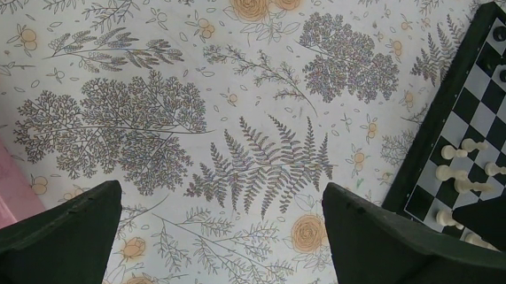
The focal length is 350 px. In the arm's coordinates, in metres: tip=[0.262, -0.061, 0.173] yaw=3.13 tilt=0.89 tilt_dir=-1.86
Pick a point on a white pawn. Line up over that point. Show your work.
White pawn: pixel (491, 168)
Going straight down, the gripper lands at: (161, 161)
Gap right in the image ≈ 0.385 m
Gap up in the image ≈ -0.012 m
Image right, in the arm's axes = (cos(yaw), sin(yaw)) = (cos(3.13), sin(3.13)) = (-1.000, 0.012)
Image up, in the arm's axes = (-sin(yaw), cos(yaw)) = (-0.012, -1.000)
Move = gap right * image right + gap up * image up = 0.385 * (-1.000, 0.012) + (-0.012) * (-0.012, -1.000) = (-0.385, 0.017) m
Goal = tip + move = (0.262, -0.061) + (-0.385, 0.017) = (-0.123, -0.044) m
Distance to move = sqrt((-0.385)^2 + 0.017^2) = 0.385 m
Lined up before the move (within 0.02 m)? 0.385 >= 0.02, so no
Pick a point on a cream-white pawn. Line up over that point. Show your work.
Cream-white pawn: pixel (469, 145)
Going straight down, the gripper lands at: (161, 161)
Gap right in the image ≈ 0.348 m
Gap up in the image ≈ 0.016 m
Image right, in the arm's axes = (cos(yaw), sin(yaw)) = (cos(3.13), sin(3.13)) = (-1.000, 0.012)
Image up, in the arm's axes = (-sin(yaw), cos(yaw)) = (-0.012, -1.000)
Move = gap right * image right + gap up * image up = 0.348 * (-1.000, 0.012) + 0.016 * (-0.012, -1.000) = (-0.348, -0.012) m
Goal = tip + move = (0.262, -0.061) + (-0.348, -0.012) = (-0.086, -0.073) m
Distance to move = sqrt((-0.348)^2 + (-0.012)^2) = 0.348 m
Lined up before the move (within 0.02 m)? 0.348 >= 0.02, so no
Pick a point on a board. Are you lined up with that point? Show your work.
Board: pixel (467, 110)
Going straight down, the gripper lands at: (161, 161)
Gap right in the image ≈ 0.347 m
Gap up in the image ≈ 0.057 m
Image right, in the arm's axes = (cos(yaw), sin(yaw)) = (cos(3.13), sin(3.13)) = (-1.000, 0.012)
Image up, in the arm's axes = (-sin(yaw), cos(yaw)) = (-0.012, -1.000)
Move = gap right * image right + gap up * image up = 0.347 * (-1.000, 0.012) + 0.057 * (-0.012, -1.000) = (-0.348, -0.053) m
Goal = tip + move = (0.262, -0.061) + (-0.348, -0.053) = (-0.086, -0.114) m
Distance to move = sqrt((-0.348)^2 + (-0.053)^2) = 0.352 m
Lined up (within 0.02 m)? 0.352 >= 0.02, so no
